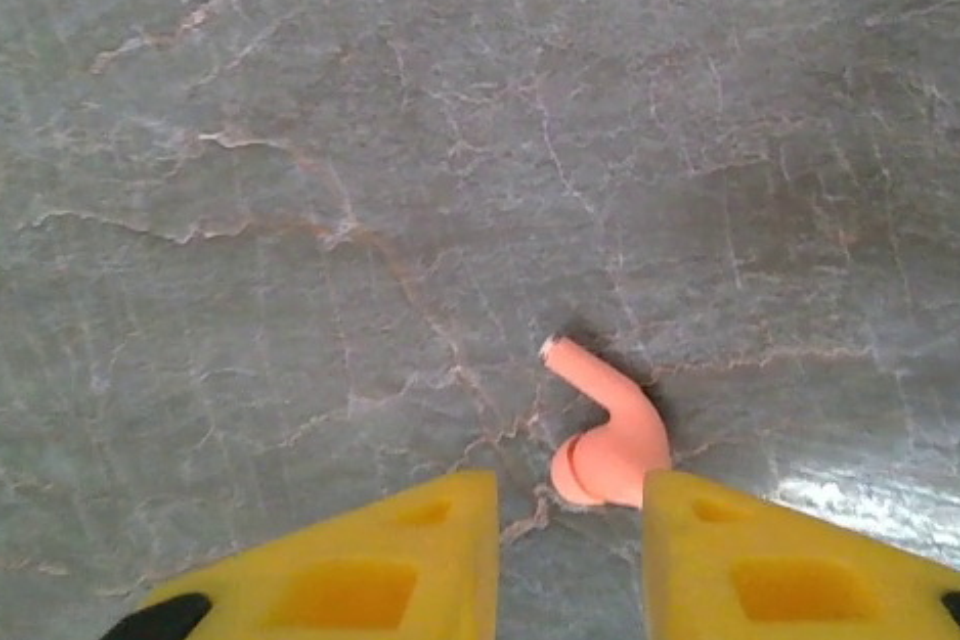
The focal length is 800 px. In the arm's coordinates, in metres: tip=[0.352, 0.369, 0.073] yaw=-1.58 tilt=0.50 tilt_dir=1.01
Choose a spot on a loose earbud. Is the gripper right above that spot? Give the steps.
Loose earbud: at (606, 454)
Going straight down, the gripper lands at: (692, 358)
Error right in the picture ≈ -0.011 m
Error up in the picture ≈ -0.015 m
Picture right, in the arm's axes = (cos(yaw), sin(yaw)) = (cos(-1.58), sin(-1.58)) = (-0.009, -1.000)
Picture up, in the arm's axes = (-sin(yaw), cos(yaw)) = (1.000, -0.009)
Move = error right * picture right + error up * picture up = -0.011 * (-0.009, -1.000) + (-0.015) * (1.000, -0.009) = (-0.015, 0.011) m
Target = tip + move = (0.352, 0.369) + (-0.015, 0.011) = (0.337, 0.380) m
Length of the move = sqrt((-0.015)^2 + 0.011^2) = 0.019 m
Lined up (within 0.02 m)? 0.019 < 0.02, so yes
